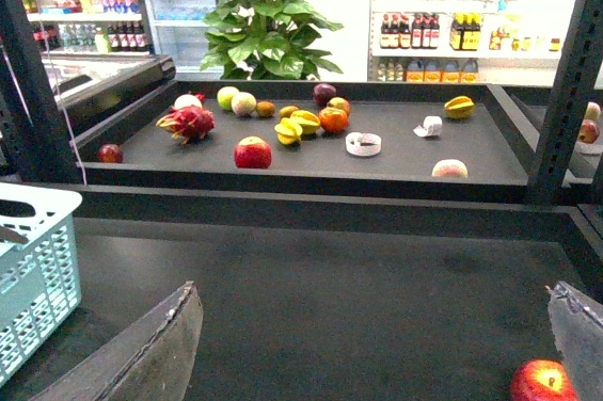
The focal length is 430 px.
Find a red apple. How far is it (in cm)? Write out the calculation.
Location: (251, 151)
Edge pixels: (234, 152), (271, 152)
Size in pixels = 271 − 234 = 37 px
Real size ≈ 9.2 cm
Distance = focal length × real size / size in pixels = 430 × 9.2 / 37 = 106.9 cm
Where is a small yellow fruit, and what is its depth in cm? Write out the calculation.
Location: (460, 107)
Edge pixels: (444, 107), (474, 107)
Size in pixels = 474 − 444 = 30 px
Real size ≈ 9.5 cm
Distance = focal length × real size / size in pixels = 430 × 9.5 / 30 = 136.2 cm
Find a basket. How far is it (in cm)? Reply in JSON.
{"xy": [35, 292], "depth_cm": 54.4}
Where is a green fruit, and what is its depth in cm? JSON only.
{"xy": [227, 93], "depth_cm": 145.0}
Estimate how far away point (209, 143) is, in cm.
120.3
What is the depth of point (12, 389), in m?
0.54
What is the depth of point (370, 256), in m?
0.77
